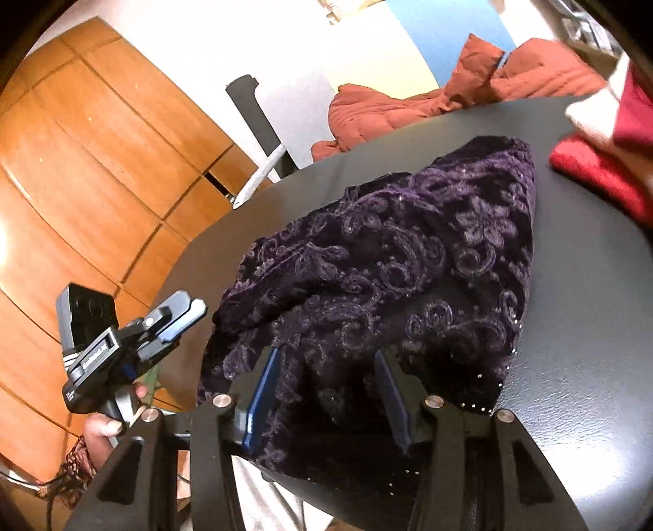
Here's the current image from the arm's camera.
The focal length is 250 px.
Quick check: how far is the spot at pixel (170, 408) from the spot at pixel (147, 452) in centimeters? 122.2 centimetres
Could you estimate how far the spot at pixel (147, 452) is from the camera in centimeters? 4.8 centimetres
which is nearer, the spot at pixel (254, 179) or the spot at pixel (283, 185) The spot at pixel (283, 185)
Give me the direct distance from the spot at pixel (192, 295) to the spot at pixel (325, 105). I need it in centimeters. 89.9 centimetres
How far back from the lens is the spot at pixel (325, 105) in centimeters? 85.5 centimetres
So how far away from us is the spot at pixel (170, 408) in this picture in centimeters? 91.6 centimetres
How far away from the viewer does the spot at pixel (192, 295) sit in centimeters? 53.3 centimetres
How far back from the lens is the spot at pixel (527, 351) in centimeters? 11.2 centimetres
